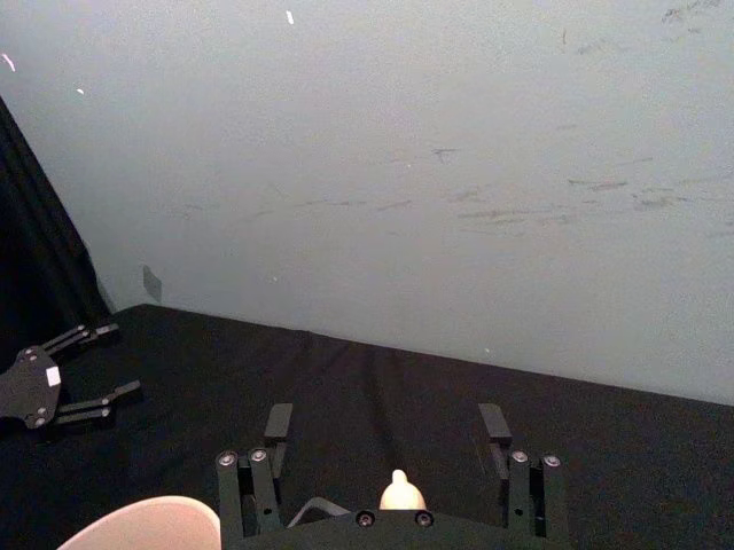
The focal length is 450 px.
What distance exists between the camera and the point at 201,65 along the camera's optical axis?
19.86 inches

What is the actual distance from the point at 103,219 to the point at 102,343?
1.589 ft

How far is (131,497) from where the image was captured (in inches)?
15.85

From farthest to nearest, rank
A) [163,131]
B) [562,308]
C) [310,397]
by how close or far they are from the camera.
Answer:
1. [163,131]
2. [310,397]
3. [562,308]

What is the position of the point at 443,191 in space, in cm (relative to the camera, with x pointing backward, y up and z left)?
(-41.2, 7.6, -7.2)

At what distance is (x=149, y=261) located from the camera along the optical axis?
2.554 ft

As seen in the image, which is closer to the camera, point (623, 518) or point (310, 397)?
point (623, 518)

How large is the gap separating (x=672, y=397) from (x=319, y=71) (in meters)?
0.42

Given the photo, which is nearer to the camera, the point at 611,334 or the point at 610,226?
the point at 610,226

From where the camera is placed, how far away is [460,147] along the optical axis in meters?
0.38

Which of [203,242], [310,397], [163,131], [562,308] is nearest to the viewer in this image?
[562,308]

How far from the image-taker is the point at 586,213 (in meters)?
0.35

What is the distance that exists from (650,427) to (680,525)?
0.08 metres

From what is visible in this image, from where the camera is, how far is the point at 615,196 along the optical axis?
335 mm

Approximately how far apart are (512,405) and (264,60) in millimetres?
410

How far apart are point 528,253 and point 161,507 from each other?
339 millimetres

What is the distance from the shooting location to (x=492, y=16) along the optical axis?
1.067 ft

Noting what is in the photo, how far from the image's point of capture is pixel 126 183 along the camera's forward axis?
70.3 cm

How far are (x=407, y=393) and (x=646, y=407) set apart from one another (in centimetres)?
20.5

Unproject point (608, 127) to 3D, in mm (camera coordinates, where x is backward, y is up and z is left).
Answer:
(-317, 105, -173)

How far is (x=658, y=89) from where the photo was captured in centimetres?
29.2

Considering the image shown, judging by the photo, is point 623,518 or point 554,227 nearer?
point 623,518

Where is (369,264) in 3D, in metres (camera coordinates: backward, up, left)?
(-0.500, 0.012, -0.006)
